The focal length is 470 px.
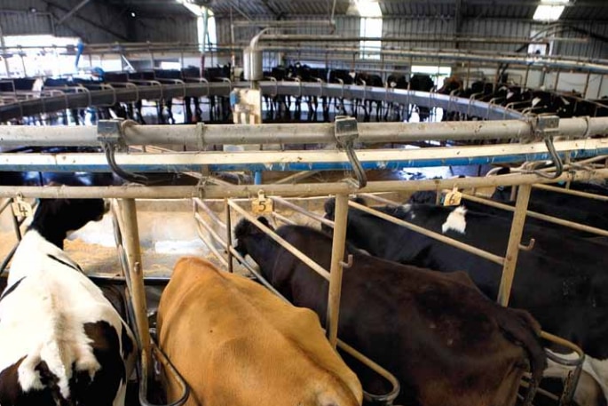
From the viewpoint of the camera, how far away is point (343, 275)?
7.77 ft

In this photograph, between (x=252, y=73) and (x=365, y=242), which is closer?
(x=365, y=242)

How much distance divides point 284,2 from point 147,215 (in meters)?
16.1

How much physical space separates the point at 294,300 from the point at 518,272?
1261mm

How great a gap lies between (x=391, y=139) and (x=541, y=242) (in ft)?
5.76

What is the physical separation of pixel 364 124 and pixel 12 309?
1.64m

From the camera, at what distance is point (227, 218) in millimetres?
2678

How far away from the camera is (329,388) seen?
1.42 m

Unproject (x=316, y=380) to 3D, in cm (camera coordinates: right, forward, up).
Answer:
(4, 144, -54)

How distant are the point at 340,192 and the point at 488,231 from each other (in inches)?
70.3

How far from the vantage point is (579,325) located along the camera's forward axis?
7.88ft

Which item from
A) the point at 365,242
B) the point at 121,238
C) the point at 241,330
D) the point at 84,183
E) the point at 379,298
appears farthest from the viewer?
the point at 84,183

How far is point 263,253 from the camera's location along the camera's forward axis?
2.99 m

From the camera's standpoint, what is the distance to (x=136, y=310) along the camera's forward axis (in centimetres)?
184

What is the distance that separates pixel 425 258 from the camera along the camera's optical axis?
3115mm

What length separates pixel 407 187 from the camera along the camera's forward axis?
1686mm

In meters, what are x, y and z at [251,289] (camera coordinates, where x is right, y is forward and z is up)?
(-0.22, 2.02, -0.37)

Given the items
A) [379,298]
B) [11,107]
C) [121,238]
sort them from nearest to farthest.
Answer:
[379,298], [121,238], [11,107]

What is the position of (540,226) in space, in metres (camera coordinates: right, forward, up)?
(1.61, 3.19, -0.16)

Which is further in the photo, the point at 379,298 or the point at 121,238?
the point at 121,238

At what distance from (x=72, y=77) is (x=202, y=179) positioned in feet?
32.1

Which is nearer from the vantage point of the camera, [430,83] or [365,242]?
[365,242]

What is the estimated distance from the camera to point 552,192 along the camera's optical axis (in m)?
4.20
